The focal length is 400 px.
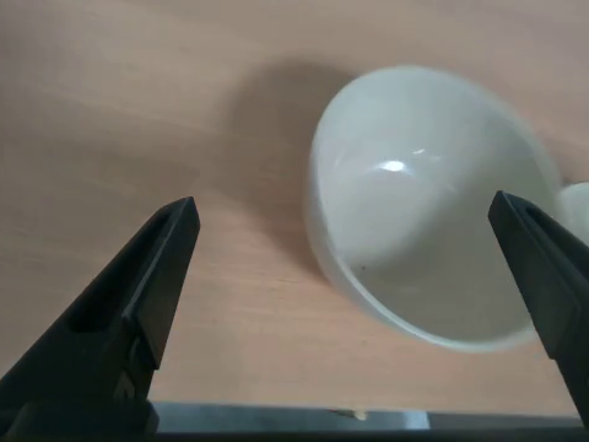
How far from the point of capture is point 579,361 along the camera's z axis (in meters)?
0.084

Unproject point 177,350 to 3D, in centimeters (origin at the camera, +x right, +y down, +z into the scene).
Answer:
(-5.8, 6.5, 20.1)

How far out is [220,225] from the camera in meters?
0.226

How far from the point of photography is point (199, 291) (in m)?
0.214

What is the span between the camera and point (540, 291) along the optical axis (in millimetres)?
99

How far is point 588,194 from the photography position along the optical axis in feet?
0.909

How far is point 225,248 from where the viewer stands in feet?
0.732

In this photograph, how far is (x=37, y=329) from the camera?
0.612 ft

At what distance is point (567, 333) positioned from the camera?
0.088 metres

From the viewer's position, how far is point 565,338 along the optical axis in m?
0.089

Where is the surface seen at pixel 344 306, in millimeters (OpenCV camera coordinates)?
(29, 50, 231)
